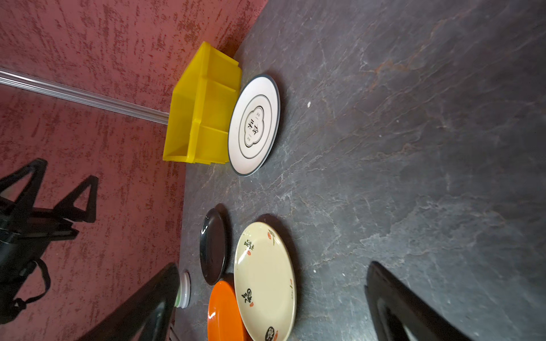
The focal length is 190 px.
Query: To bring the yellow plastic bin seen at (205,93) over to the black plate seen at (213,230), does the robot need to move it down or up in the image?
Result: down
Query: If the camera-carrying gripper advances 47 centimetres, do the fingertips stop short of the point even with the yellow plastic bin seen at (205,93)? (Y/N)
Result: N
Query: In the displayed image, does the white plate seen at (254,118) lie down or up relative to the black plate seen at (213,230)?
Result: up
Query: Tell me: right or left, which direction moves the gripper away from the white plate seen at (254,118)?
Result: right
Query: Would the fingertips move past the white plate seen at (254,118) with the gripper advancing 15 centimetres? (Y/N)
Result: N
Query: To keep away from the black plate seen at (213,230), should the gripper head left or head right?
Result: right
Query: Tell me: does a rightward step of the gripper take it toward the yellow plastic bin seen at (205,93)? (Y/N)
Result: N
